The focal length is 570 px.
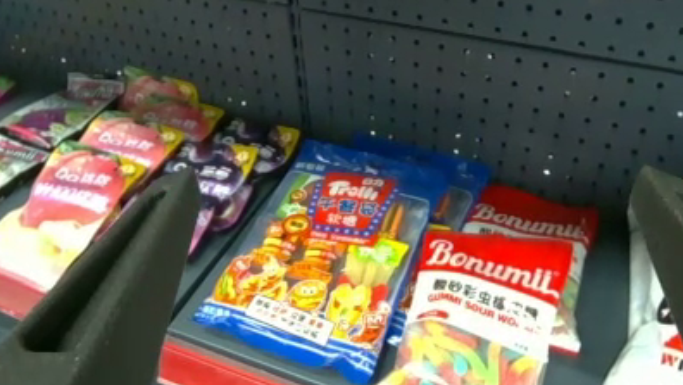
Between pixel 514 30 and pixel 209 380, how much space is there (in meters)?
0.410

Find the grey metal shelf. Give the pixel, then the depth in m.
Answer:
(604, 311), 0.491 m

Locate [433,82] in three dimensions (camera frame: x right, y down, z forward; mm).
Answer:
(95, -113, 584)

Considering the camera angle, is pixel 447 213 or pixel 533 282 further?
pixel 447 213

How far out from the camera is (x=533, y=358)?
430mm

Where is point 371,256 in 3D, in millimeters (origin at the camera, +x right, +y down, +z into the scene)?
(26, 56, 498)

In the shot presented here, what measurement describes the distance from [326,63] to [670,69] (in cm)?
33.4

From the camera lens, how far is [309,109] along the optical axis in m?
0.675

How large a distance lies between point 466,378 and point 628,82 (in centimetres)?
30.4

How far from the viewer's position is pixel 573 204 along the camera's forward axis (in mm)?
605

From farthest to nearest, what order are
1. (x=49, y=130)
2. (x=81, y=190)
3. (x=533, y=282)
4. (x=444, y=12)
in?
(x=49, y=130), (x=81, y=190), (x=444, y=12), (x=533, y=282)

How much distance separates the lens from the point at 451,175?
0.607m

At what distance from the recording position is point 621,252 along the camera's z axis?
55.1cm

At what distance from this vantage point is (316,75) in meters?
0.640

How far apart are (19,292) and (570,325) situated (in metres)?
0.502

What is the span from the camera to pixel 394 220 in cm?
53.1

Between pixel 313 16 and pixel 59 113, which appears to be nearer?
pixel 313 16

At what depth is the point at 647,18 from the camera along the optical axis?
46.5cm
